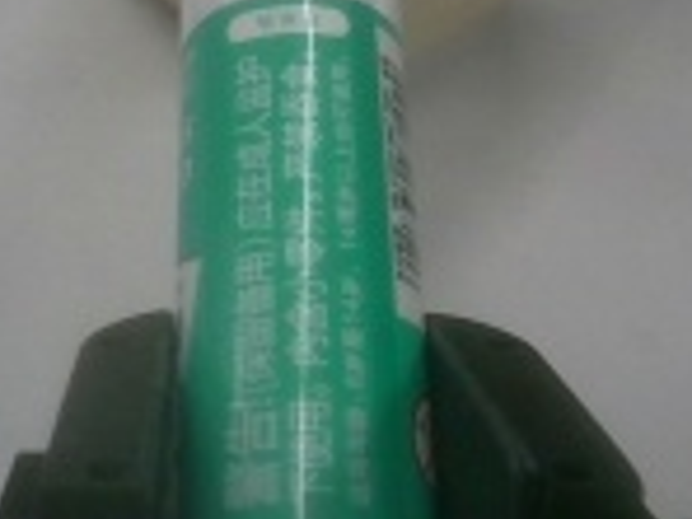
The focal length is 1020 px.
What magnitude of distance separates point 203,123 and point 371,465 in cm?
3.9

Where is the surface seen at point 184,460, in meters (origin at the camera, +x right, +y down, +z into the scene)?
(-0.014, 0.018, 0.088)

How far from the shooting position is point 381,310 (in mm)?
93

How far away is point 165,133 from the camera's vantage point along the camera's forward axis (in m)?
0.20

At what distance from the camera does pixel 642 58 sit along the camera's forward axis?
9.87 inches

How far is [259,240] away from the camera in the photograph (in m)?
0.09

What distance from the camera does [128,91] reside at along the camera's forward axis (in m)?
0.20

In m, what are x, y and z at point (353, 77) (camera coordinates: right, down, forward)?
(0.000, -0.018, 0.102)

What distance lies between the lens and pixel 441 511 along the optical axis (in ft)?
0.29

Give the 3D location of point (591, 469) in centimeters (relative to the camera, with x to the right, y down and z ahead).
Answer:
(1.8, 1.6, 7.6)

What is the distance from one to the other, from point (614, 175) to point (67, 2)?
121 mm

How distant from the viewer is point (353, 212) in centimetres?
9.6

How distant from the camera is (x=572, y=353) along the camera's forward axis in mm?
200

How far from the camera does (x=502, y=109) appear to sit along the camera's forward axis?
229 millimetres

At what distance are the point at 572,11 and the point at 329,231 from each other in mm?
177

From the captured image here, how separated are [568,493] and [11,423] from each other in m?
0.11
